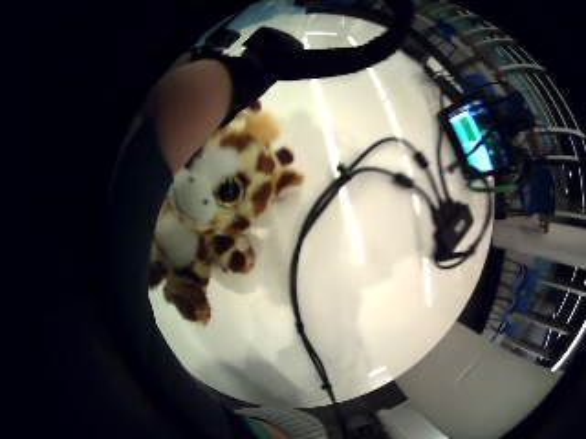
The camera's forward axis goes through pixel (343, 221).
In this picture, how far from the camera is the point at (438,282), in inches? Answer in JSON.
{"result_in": 7.2}
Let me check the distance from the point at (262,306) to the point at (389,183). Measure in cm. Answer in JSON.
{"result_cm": 17.5}
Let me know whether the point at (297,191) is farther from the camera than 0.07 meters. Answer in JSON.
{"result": true}
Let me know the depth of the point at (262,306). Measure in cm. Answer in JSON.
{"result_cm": 11.3}
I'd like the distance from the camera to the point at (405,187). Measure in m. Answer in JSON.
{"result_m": 0.154}
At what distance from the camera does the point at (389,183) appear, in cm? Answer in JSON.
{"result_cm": 14.8}
